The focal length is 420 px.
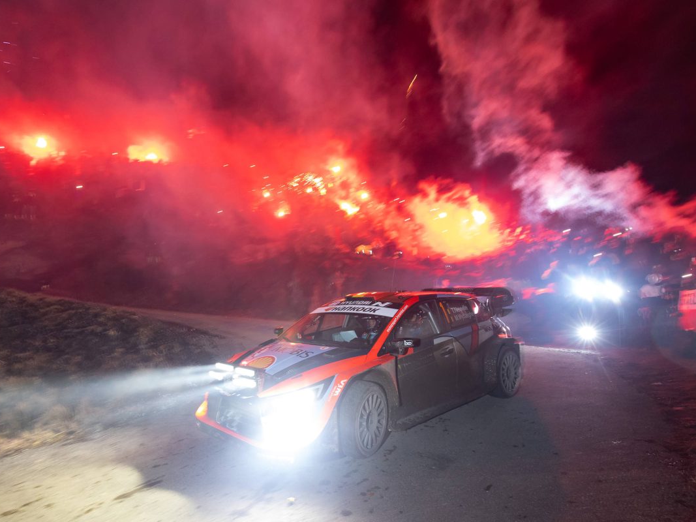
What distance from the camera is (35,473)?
3.91 m

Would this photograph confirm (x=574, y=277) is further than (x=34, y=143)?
No

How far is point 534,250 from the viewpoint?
51.9ft

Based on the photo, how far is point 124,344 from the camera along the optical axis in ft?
28.2

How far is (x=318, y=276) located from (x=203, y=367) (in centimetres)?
1005

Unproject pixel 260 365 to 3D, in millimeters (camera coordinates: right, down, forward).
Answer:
(-835, 999, 3969)

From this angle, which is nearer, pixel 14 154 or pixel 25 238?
pixel 25 238

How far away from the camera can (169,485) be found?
3.51 metres

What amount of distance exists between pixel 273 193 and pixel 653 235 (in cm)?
1949

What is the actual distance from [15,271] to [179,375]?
16935 millimetres

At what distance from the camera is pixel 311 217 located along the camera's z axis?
22.9m

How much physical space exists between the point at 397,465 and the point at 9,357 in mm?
7337

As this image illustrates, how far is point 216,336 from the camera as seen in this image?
1048 centimetres

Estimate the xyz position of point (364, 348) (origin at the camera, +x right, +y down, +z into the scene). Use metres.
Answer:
(0.17, 0.86, 4.11)

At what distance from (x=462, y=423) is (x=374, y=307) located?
166cm

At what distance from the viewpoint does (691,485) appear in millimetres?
3099

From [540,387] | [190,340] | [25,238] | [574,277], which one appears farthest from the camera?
[25,238]

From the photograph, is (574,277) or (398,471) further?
(574,277)

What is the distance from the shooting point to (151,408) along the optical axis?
5809mm

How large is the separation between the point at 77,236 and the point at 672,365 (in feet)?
84.6

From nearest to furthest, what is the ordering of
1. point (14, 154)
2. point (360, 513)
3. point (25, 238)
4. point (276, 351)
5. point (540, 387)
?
point (360, 513), point (276, 351), point (540, 387), point (25, 238), point (14, 154)

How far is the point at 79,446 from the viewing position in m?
4.56

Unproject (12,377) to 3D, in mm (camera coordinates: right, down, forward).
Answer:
(-5263, 1827, 6553)
